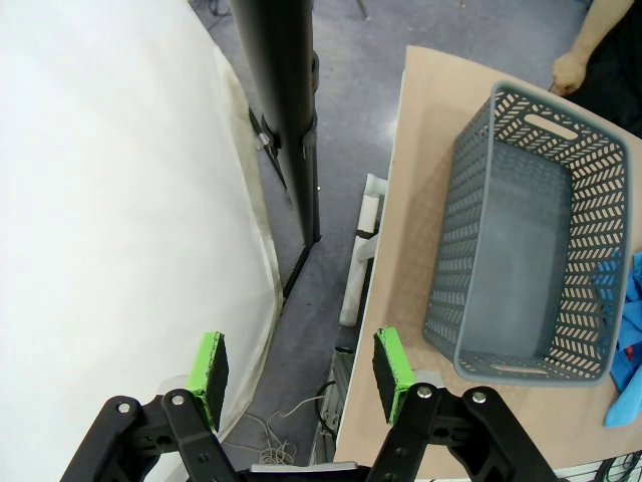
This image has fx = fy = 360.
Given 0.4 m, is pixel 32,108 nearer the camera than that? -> yep
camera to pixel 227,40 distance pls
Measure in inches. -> 53.8 in
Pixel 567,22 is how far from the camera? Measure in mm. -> 1462 mm
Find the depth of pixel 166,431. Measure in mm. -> 89 mm
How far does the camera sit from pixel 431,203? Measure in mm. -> 440 mm
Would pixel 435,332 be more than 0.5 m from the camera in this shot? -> nope
